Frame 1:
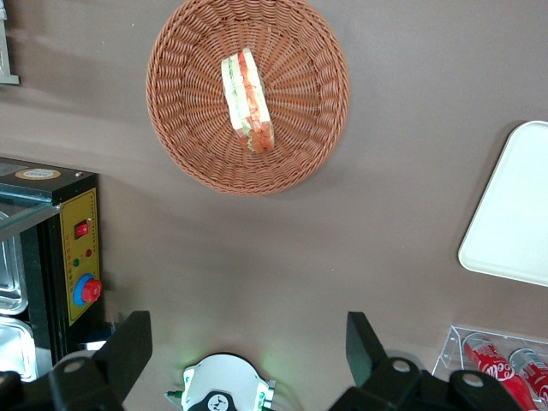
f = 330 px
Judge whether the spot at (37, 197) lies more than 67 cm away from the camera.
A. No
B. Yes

A

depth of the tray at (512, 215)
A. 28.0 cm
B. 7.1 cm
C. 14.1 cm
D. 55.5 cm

D

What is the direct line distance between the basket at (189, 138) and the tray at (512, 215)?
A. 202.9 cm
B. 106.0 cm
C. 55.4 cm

C

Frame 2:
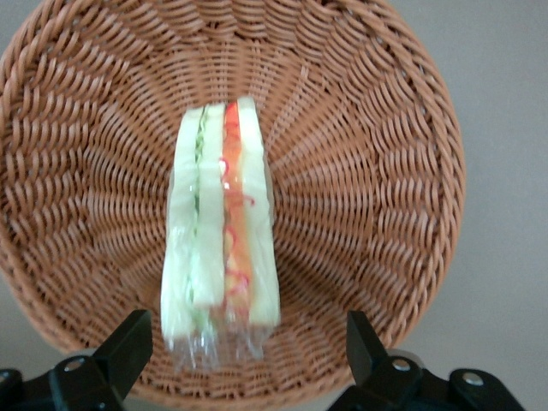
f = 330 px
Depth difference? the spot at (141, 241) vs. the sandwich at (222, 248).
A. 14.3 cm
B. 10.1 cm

B

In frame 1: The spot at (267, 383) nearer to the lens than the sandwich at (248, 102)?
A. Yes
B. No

B

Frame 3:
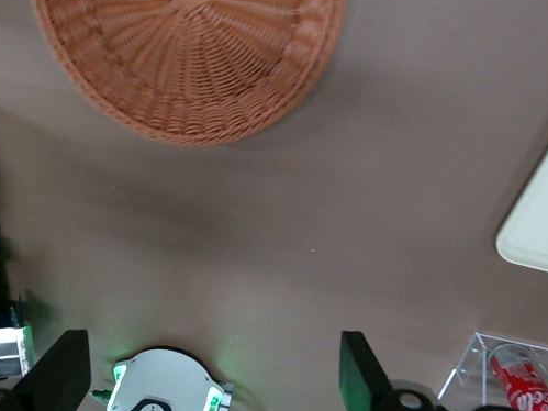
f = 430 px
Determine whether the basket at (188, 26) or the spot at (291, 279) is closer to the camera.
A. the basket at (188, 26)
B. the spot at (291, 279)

A

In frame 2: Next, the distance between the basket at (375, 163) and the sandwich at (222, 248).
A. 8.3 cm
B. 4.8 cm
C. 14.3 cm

C

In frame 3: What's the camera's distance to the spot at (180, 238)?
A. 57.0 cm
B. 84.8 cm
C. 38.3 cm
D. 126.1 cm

A

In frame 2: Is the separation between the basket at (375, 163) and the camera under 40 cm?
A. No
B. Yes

B

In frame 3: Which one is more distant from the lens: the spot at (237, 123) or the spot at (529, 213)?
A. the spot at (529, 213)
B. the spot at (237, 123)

A

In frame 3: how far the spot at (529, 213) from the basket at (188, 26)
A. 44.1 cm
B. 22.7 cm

A

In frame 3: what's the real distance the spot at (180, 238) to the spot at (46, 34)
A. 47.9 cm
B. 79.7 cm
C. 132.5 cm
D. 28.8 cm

D

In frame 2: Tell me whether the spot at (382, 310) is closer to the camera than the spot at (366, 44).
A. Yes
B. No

B

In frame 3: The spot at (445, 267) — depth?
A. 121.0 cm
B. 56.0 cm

B

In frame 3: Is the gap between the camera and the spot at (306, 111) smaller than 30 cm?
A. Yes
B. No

B

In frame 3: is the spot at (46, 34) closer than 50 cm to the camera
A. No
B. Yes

B

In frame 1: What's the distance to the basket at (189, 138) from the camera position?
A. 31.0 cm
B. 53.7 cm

B

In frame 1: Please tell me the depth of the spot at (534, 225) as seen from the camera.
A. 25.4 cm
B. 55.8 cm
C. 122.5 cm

B

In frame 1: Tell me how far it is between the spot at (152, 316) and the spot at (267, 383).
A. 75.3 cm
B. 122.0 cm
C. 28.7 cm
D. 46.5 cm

C

